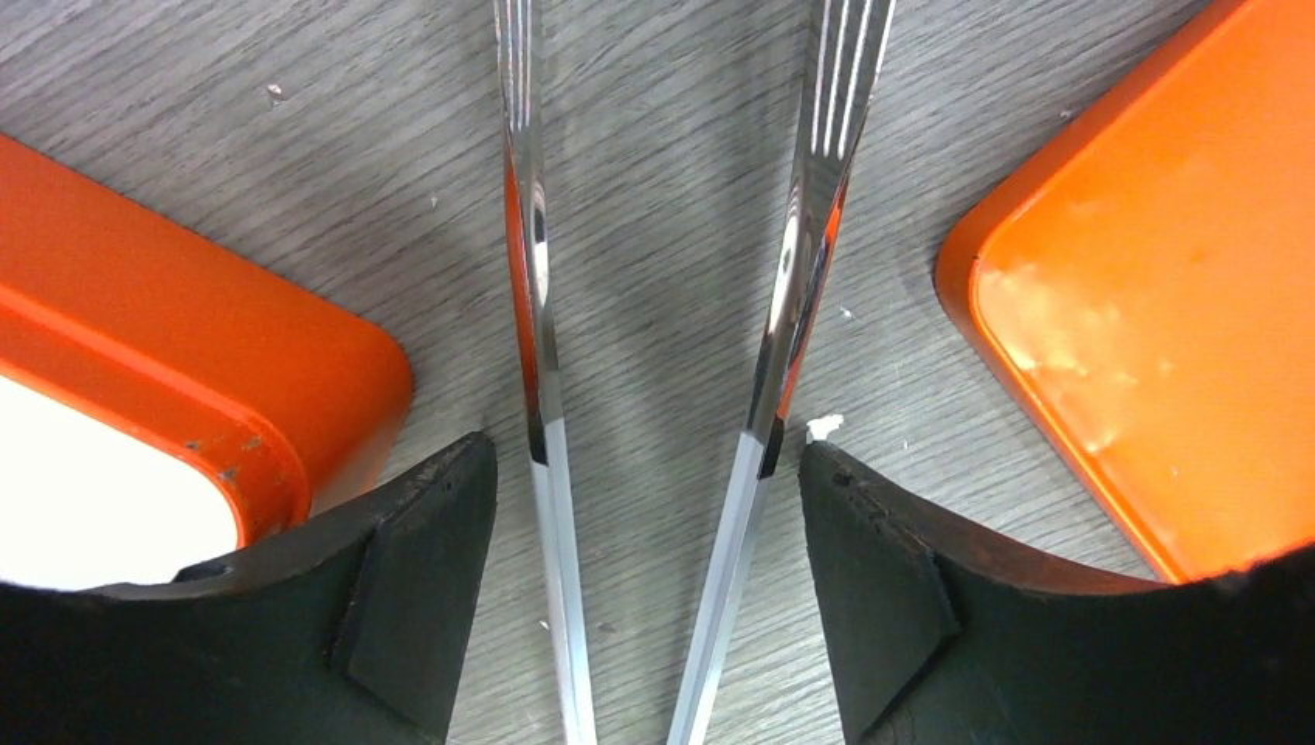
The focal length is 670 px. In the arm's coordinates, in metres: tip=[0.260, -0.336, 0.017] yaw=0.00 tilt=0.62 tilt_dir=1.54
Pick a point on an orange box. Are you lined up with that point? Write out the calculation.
Orange box: pixel (1125, 270)
Spot straight below the gripper: (645, 452)
Error right in the picture ≈ 0.099 m
Error up in the picture ≈ 0.041 m
Picture right, in the arm's axes = (cos(yaw), sin(yaw)) = (cos(0.00), sin(0.00)) = (1.000, 0.000)
Picture up, in the arm's axes = (-sin(yaw), cos(yaw)) = (0.000, 1.000)
Move = error right × picture right + error up × picture up = 0.099 × (1.000, 0.000) + 0.041 × (0.000, 1.000) = (0.099, 0.041) m
Target = tip + move = (0.260, -0.336) + (0.099, 0.041) = (0.359, -0.295) m
Length of the move = √(0.099² + 0.041²) = 0.107 m
Lined up (within 0.02 m)? 0.107 ≥ 0.02, so no
